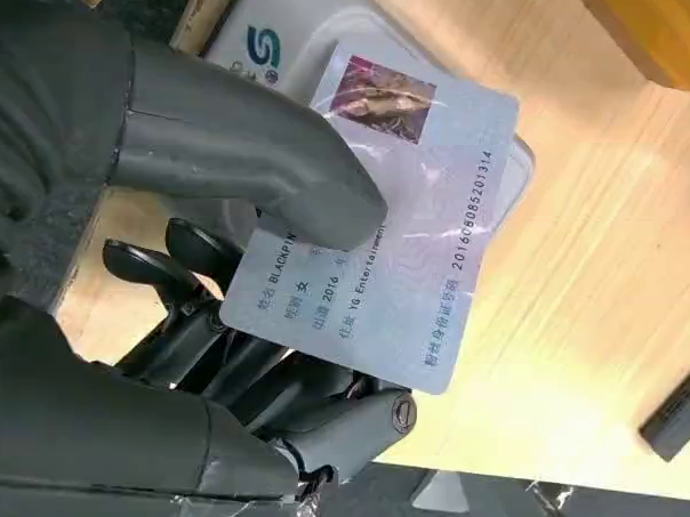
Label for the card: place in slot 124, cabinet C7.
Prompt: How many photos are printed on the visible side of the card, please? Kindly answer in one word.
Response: One

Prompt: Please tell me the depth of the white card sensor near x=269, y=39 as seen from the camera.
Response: 14.6 cm

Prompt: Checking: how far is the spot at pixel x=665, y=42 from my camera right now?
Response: 19.6 cm

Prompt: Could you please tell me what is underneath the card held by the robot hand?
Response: A white device with a green logo

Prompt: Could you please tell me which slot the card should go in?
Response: Slot 124

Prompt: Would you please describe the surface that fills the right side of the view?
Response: A light wooden tabletop

